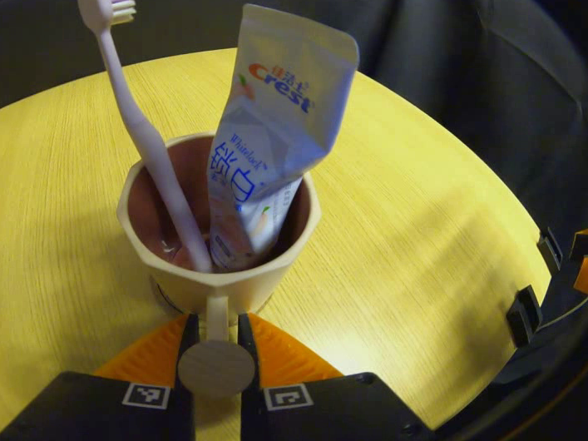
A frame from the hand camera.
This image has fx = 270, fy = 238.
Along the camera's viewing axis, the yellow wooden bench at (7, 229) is 0.133 m out.
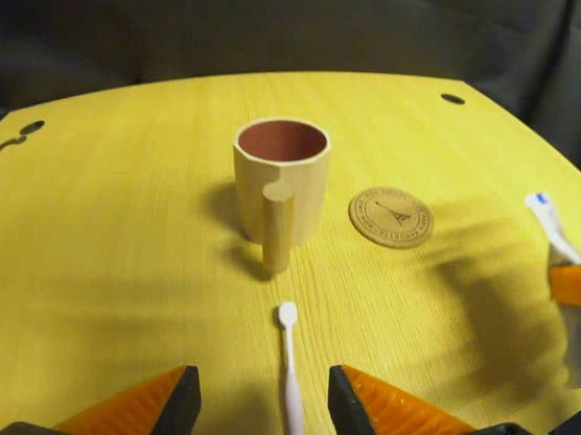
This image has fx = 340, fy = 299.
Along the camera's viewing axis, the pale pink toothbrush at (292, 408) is 0.187 m out.
